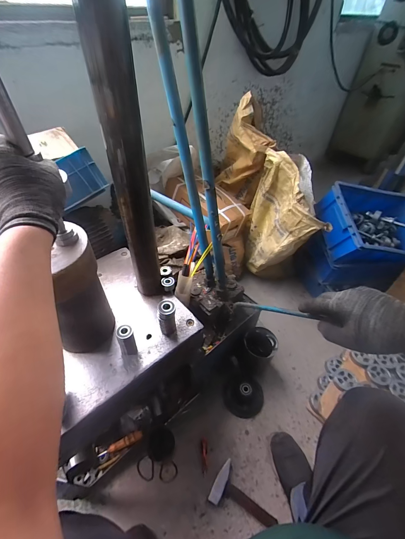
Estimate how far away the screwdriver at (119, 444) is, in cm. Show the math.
Opposite edges: (100, 455), (142, 432)
Actual span parallel to the image plane ≈ 14.9 cm
Span in the image = sqrt((142 - 100)^2 + (455 - 432)^2) = 48 px
Focal length ≈ 250 px
Distance from the camera = focal length * actual span / span in the image = 250 * 14.9 / 48 = 77.6 cm
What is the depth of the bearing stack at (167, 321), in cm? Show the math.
Opposite edges: (166, 299), (167, 337)
Actual span parallel to the image plane ≈ 8.6 cm
Span in the image = sqrt((167 - 166)^2 + (337 - 299)^2) = 38 px
Distance from the camera = focal length * actual span / span in the image = 250 * 8.6 / 38 = 56.6 cm
